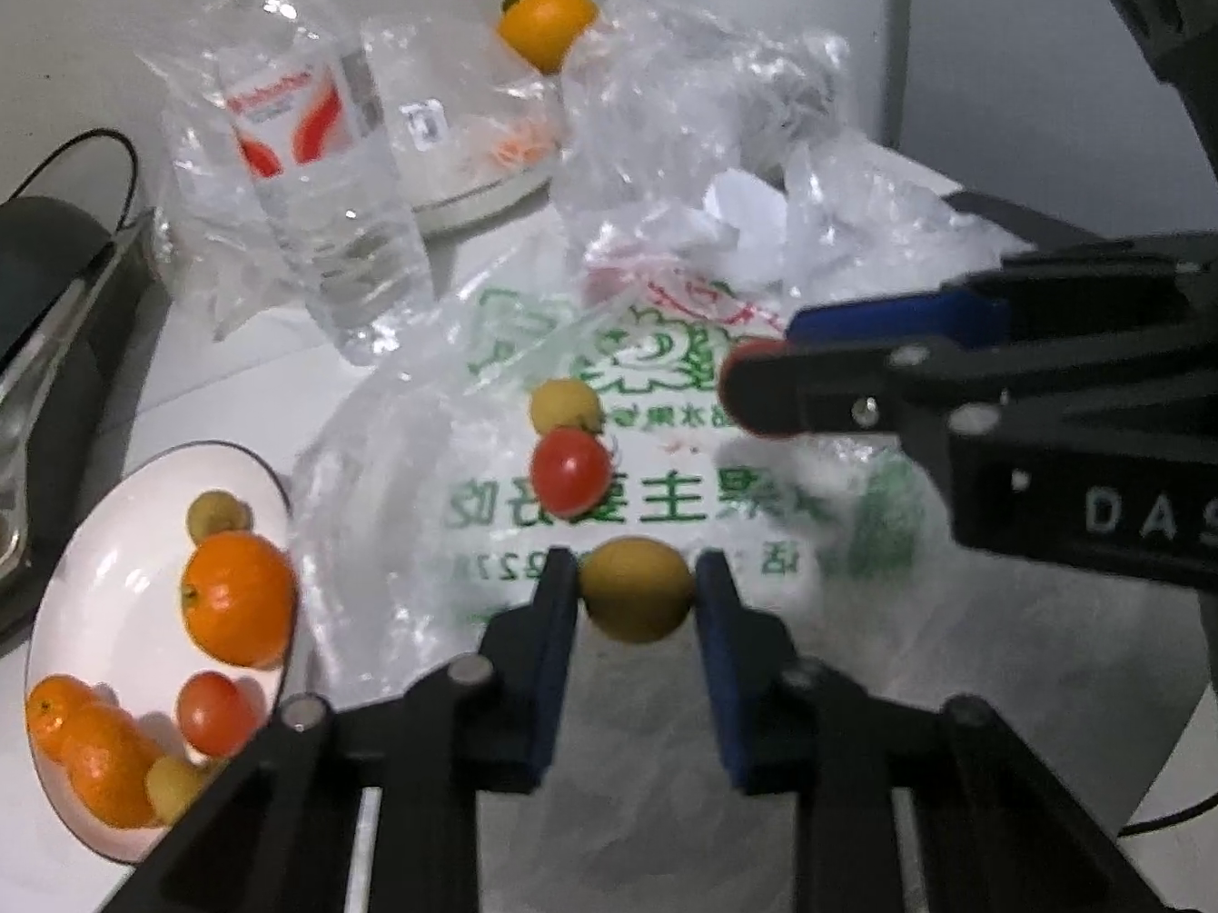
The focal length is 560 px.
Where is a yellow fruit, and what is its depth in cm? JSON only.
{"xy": [638, 588], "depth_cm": 11.1}
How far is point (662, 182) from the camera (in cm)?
23.1
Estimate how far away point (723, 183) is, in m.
0.229
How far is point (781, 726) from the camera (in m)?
0.070
